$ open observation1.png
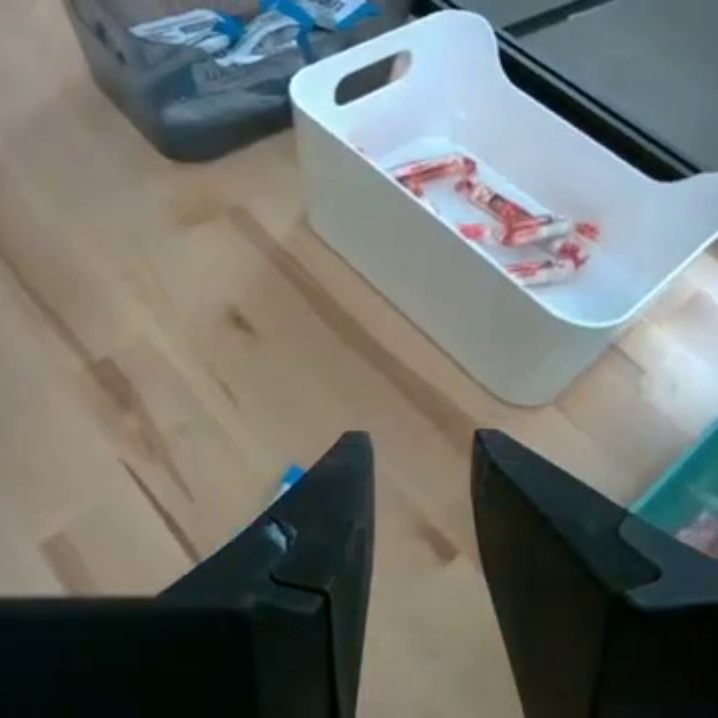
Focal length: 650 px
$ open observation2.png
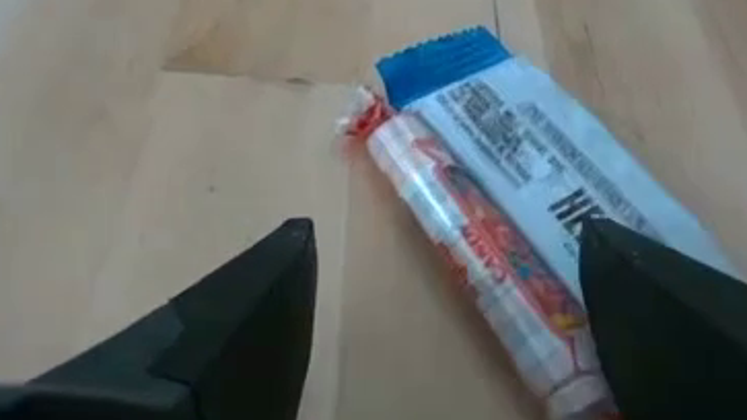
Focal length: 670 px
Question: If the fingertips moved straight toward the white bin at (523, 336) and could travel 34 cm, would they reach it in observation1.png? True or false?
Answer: True.

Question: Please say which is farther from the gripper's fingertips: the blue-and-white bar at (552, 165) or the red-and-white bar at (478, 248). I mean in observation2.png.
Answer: The blue-and-white bar.

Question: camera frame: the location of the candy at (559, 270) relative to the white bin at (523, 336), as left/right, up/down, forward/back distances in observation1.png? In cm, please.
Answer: Right: 3.9 cm, up: 3.8 cm, forward: 8.6 cm.

